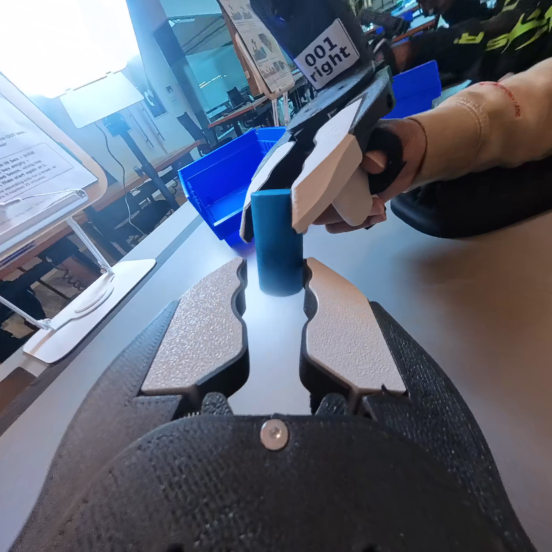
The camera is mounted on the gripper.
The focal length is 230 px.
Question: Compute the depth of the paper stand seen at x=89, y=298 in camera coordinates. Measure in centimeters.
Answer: I'd say 42.8 centimeters.

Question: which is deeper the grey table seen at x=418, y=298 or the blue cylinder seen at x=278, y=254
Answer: The grey table sits farther back.

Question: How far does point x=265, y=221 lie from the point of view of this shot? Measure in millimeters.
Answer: Looks like 123 millimeters.

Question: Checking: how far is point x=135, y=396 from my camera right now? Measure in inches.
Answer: Roughly 2.4 inches from the viewpoint.

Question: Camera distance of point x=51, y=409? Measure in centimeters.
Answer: Approximately 26.8 centimeters.

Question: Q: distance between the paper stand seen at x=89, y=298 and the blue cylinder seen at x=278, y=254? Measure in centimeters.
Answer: 46.0 centimeters

